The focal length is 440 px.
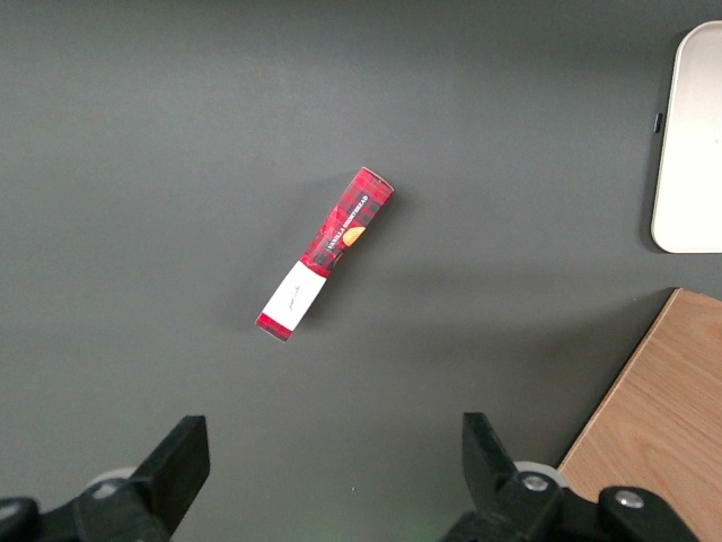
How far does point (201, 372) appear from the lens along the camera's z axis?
593mm

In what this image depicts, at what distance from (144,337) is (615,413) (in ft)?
2.070

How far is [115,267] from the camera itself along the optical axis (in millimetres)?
555

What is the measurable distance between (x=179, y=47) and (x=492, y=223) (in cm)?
42.1

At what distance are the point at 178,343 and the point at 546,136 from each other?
53.6cm

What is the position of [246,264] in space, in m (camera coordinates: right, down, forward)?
(-0.150, -0.015, 0.557)

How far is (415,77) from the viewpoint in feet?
1.653

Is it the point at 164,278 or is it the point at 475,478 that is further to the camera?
the point at 164,278

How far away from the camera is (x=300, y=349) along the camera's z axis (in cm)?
58.7

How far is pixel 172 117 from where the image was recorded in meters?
0.513

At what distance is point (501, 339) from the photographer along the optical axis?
589 mm

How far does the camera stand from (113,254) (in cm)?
55.1

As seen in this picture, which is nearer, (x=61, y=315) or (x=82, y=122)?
(x=82, y=122)

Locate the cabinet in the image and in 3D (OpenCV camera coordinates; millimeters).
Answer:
[654,429], at (342, 179, 511)

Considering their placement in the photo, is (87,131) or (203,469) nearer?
(203,469)

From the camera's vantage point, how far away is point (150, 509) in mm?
104

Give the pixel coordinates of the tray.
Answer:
(688, 148)

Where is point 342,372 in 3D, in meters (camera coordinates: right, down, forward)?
(-0.030, 0.129, 0.595)

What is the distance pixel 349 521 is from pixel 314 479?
92 millimetres
